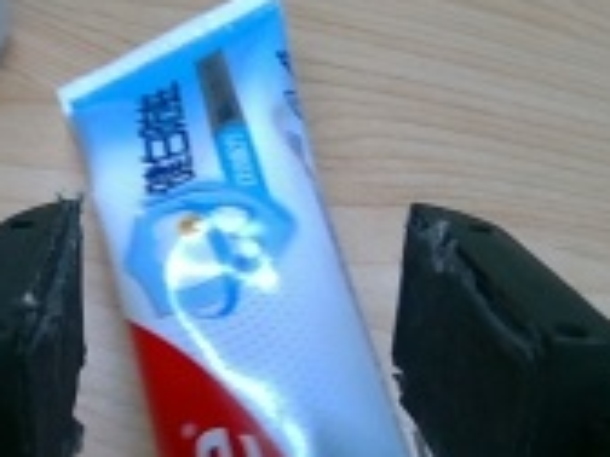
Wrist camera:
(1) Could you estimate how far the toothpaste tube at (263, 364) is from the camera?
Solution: It's about 130 mm away.
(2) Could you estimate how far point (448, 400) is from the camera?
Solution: It's about 91 mm away.
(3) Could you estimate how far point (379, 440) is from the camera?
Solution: It's about 127 mm away.
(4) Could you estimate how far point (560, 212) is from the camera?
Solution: It's about 197 mm away.
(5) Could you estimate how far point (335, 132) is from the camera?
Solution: It's about 201 mm away.
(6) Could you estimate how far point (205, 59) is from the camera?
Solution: It's about 185 mm away.
